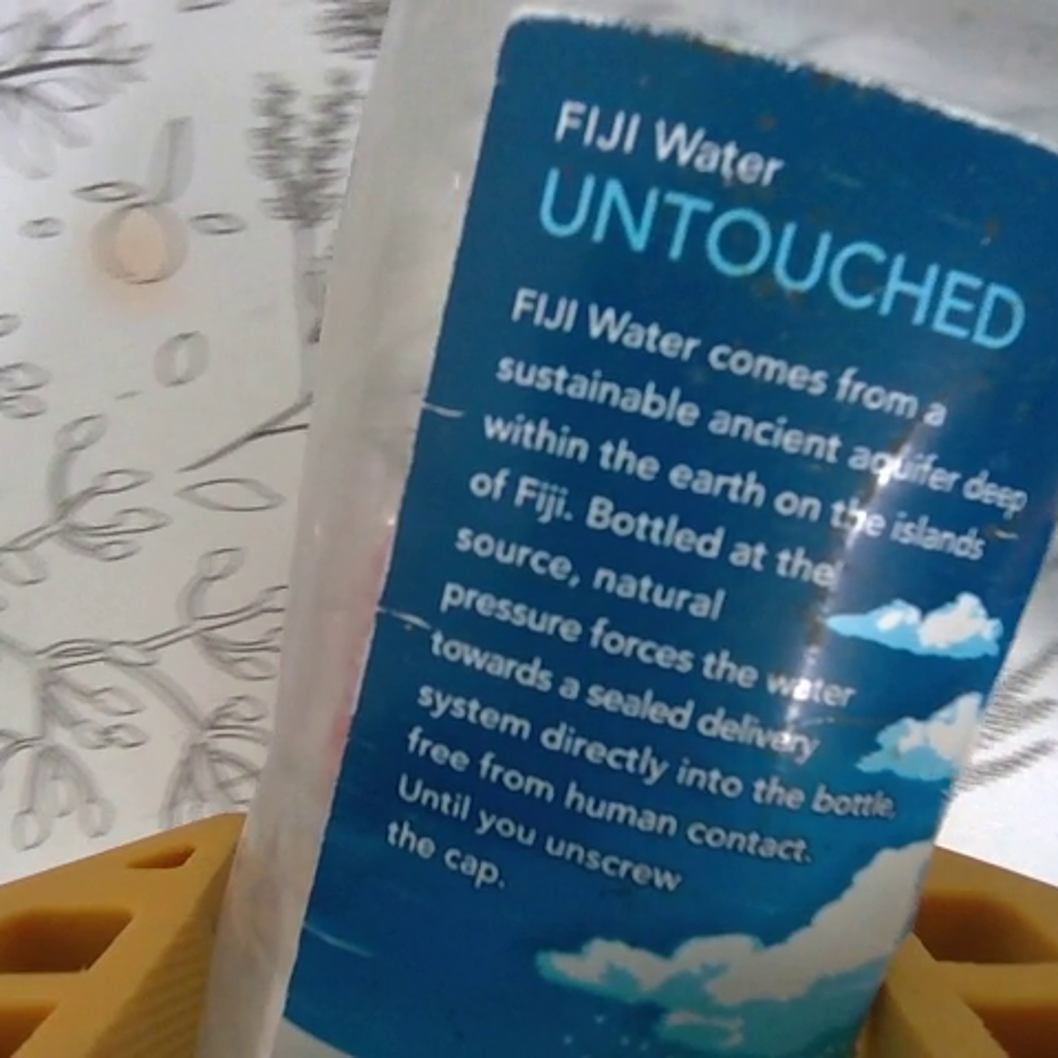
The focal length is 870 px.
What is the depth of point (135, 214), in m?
0.100
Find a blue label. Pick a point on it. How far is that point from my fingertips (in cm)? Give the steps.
Where the fingertips would meet: pixel (499, 852), depth ≈ 9.3 cm
Blue label: pixel (787, 325), depth ≈ 5.1 cm
Ahead = object depth − fingertip depth = 5.1 − 9.3 = -4.2 cm
Right of the fingertips ≈ 1.6 cm
Down from the fingertips ≈ -4.7 cm
Distance = √(ahead² + right² + down²) = √((-4.2)² + 1.6² + (-4.7)²) = 6.5 cm
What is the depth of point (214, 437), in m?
0.106
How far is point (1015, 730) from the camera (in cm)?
11.0
